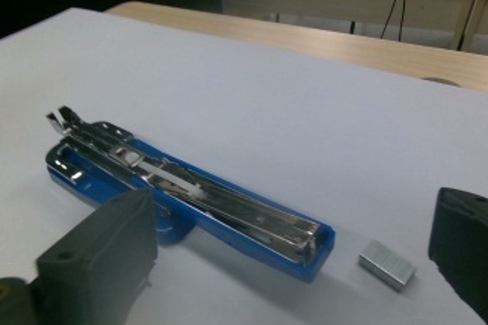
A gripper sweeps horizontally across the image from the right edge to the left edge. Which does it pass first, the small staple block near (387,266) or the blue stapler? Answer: The small staple block.
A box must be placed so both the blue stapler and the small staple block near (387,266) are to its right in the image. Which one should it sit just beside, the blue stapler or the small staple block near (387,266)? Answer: The blue stapler.
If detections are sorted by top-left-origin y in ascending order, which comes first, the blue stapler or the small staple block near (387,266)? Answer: The blue stapler.
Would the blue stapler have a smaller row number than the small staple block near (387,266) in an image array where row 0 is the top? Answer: Yes.
